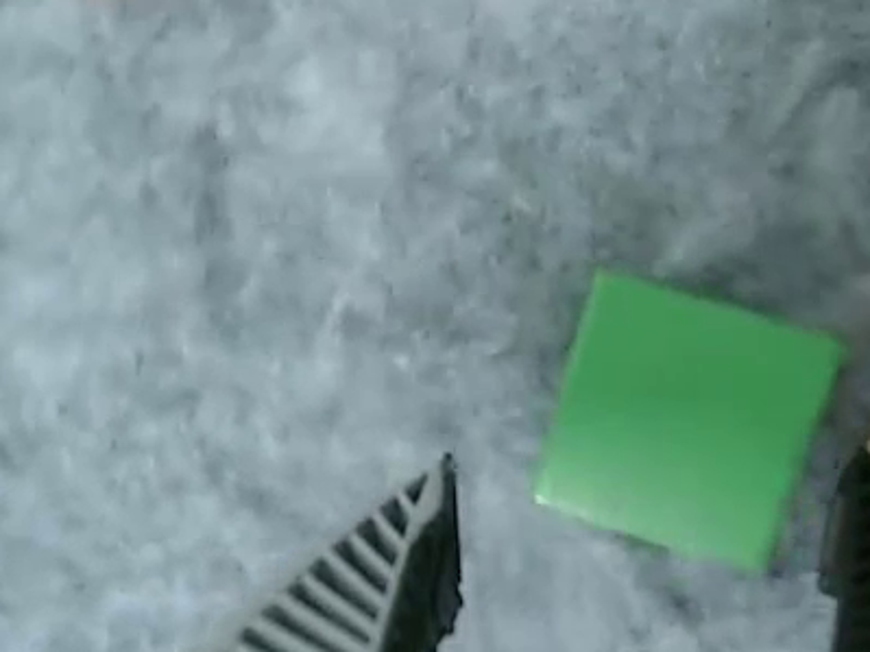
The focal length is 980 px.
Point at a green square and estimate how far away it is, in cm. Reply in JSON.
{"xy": [687, 419], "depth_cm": 13.7}
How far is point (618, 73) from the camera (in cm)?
13.9
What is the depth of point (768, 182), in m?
0.140
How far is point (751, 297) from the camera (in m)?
0.143
